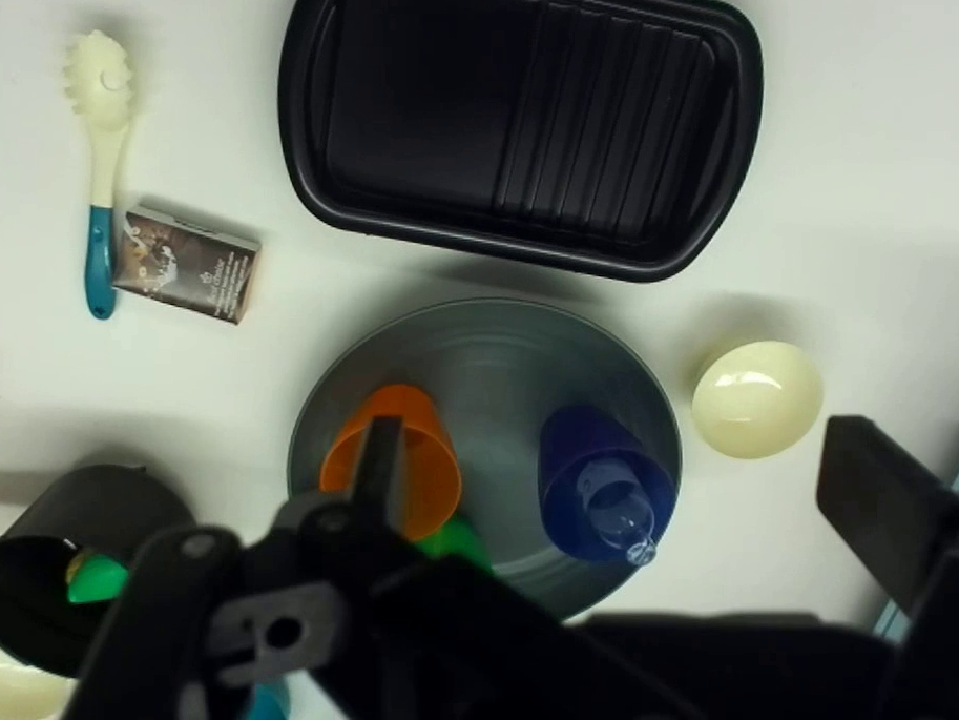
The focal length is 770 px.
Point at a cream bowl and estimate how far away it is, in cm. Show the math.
Location: (757, 400)
Edge pixels: (692, 422), (820, 379)
Span in the image = sqrt((820 - 692)^2 + (422 - 379)^2) = 135 px
Physical span ≈ 8.2 cm
Distance = focal length * physical span / span in the image = 770 * 8.2 / 135 = 46.8 cm
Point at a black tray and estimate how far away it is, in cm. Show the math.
Location: (437, 88)
Edge pixels: (280, 66), (752, 152)
Span in the image = sqrt((752 - 280)^2 + (152 - 66)^2) = 480 px
Physical span ≈ 25.5 cm
Distance = focal length * physical span / span in the image = 770 * 25.5 / 480 = 40.9 cm
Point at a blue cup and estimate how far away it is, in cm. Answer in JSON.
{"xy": [567, 436], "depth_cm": 46.4}
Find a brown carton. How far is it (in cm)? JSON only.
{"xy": [183, 264], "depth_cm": 44.2}
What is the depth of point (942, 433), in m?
0.529
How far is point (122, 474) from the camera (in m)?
0.497
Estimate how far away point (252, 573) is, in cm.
11.1
